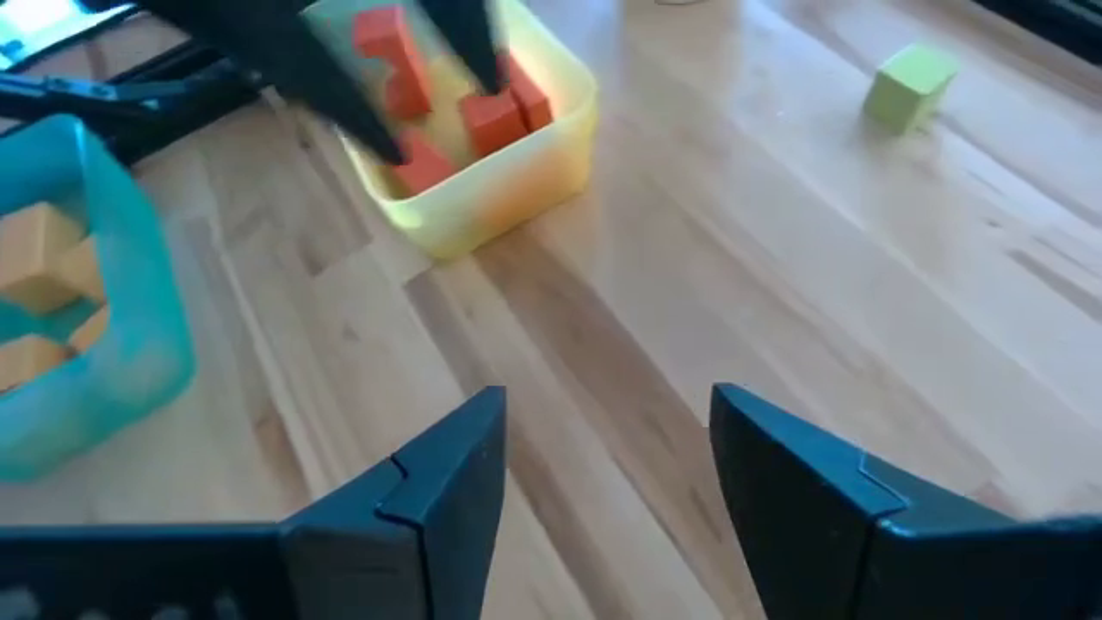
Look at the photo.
### From the camera, how far is the orange block at (495, 130)? Round it.
33 centimeters

### Give me the range from the camera to the orange brick at (529, 95). Round it.
33 centimeters

### I need the width of the light green cube. Round it.
4 centimeters

### Can you tell how far the light green cube is from the camera? Round it.
30 centimeters

### What's the camera depth reading for the small pale block at (31, 353)? Round it.
29 centimeters

